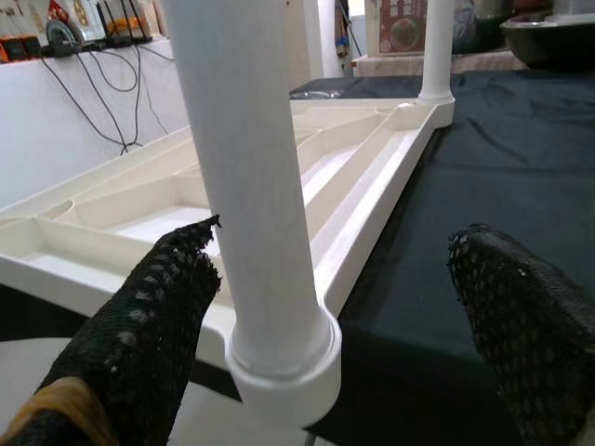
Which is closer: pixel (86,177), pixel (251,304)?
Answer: Pixel (251,304) sits closer.
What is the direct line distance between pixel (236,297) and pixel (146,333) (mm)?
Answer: 83 mm or so.
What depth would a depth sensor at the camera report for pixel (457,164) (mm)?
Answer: Its depth is about 406 mm.
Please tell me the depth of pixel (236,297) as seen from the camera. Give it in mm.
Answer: Approximately 146 mm.
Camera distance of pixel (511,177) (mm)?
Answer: Around 368 mm.
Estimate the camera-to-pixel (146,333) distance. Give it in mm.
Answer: I'd say 63 mm.
